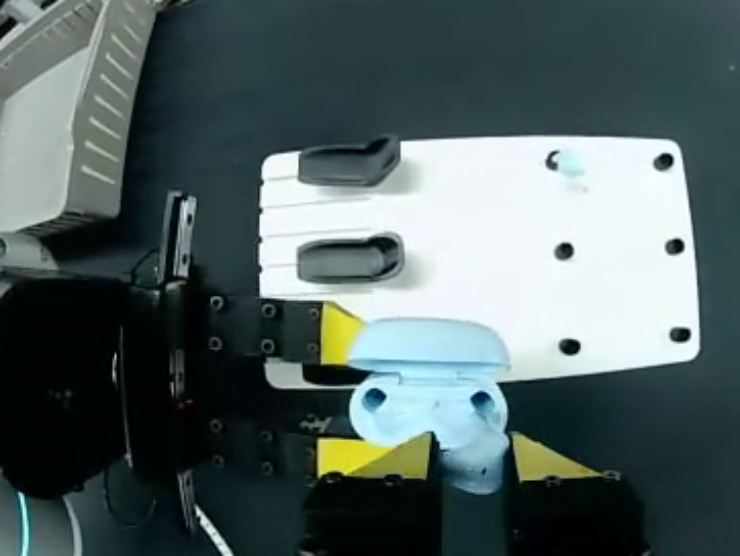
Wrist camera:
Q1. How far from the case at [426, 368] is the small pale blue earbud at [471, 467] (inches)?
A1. That's roughly 1.2 inches.

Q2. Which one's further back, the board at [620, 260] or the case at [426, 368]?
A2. The board sits farther back.

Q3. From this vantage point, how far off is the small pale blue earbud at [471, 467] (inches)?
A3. Maybe 4.1 inches.

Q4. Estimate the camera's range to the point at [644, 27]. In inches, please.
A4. Roughly 10.0 inches.

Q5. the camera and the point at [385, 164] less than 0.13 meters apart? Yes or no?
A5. no

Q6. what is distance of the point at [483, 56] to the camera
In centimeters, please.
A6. Around 27.7 centimeters.

